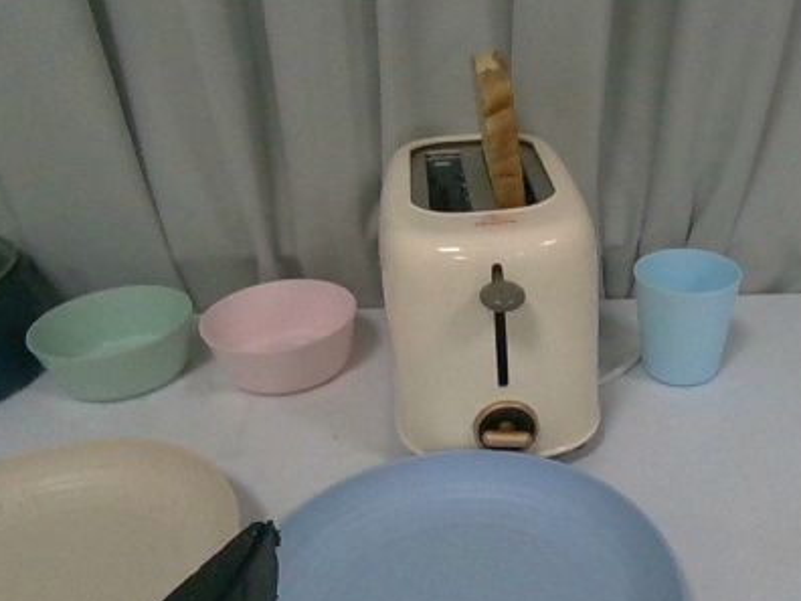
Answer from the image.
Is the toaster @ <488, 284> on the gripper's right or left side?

Left

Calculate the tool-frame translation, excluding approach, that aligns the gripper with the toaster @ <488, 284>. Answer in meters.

0.02 meters to the left and 0.13 meters down

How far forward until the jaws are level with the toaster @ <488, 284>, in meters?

0.33 meters

